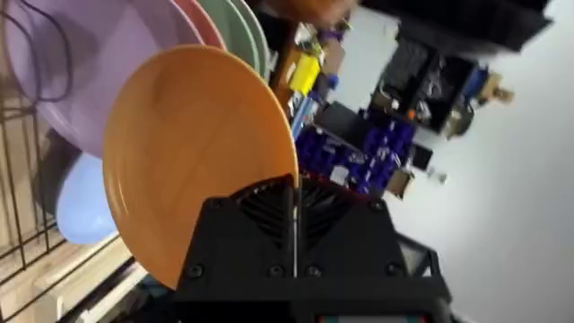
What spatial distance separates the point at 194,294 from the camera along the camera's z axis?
0.107 m

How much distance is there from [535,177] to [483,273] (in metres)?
1.494

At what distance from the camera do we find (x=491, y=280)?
14.777 ft

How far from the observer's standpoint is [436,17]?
3.499 m

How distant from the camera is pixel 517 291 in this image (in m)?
4.433

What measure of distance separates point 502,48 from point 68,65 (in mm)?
4083

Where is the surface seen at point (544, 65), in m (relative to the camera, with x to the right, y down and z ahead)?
(2.800, -1.015, 3.610)

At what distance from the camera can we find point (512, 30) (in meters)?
3.294

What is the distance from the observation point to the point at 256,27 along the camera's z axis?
13.38 inches

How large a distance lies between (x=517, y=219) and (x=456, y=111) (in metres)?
1.673

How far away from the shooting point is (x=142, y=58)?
28.4 centimetres

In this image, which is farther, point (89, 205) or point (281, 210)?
point (89, 205)

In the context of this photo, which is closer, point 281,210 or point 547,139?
point 281,210

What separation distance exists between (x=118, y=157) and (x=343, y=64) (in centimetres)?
412.0

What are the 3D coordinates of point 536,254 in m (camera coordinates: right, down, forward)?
(3.167, 1.257, 4.216)

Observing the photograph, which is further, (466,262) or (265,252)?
(466,262)

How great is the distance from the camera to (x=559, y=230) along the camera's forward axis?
405.4 cm
